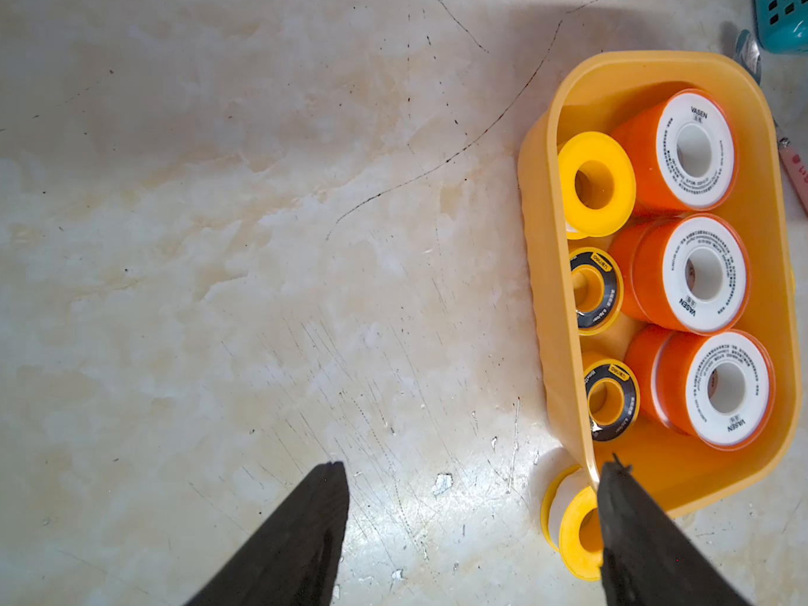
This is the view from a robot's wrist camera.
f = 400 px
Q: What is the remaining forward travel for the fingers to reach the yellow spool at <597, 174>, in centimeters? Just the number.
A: 17.5
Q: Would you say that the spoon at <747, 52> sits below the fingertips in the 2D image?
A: no
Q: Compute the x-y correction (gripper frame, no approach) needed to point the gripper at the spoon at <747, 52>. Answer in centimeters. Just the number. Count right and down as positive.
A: [22.3, -9.0]
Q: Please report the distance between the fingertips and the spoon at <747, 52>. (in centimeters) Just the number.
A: 37.3
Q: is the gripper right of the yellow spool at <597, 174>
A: no
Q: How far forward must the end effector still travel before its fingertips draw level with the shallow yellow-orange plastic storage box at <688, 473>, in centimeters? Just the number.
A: 10.5
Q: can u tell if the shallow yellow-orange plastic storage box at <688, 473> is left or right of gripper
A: right
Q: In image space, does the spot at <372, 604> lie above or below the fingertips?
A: below
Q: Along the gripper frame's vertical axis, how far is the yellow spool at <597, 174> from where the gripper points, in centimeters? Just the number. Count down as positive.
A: -2.7
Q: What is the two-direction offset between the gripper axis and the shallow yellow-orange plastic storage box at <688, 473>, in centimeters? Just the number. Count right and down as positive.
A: [14.2, 13.3]
